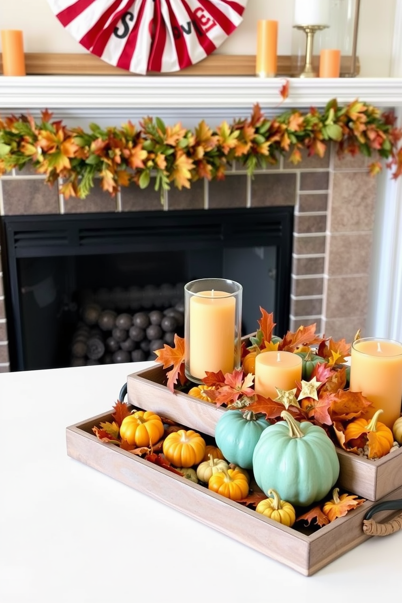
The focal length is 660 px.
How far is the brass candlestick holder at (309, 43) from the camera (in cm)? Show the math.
Edges: (310, 25), (310, 77)
Physical size ≈ 19.1 cm
Size in pixels = 77 − 25 = 52 px
Depth = focal length × physical size ÷ size in pixels = 660 × 19.1 ÷ 52 = 242.4 cm
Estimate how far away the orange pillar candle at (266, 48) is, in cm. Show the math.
Edges: (267, 19), (265, 77)
Physical size ≈ 20.4 cm
Size in pixels = √((267 − 265)² + (77 − 19)²) = 58 px
Depth = focal length × physical size ÷ size in pixels = 660 × 20.4 ÷ 58 = 232.1 cm
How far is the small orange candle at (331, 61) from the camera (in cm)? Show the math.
Edges: (329, 49), (329, 77)
Physical size ≈ 10.5 cm
Size in pixels = 77 − 49 = 28 px
Depth = focal length × physical size ÷ size in pixels = 660 × 10.5 ÷ 28 = 247.5 cm
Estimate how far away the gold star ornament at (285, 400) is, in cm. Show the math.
Edges: (274, 399), (297, 399)
Physical size ≈ 3.1 cm
Size in pixels = 297 − 274 = 23 px
Depth = focal length × physical size ÷ size in pixels = 660 × 3.1 ÷ 23 = 89.0 cm
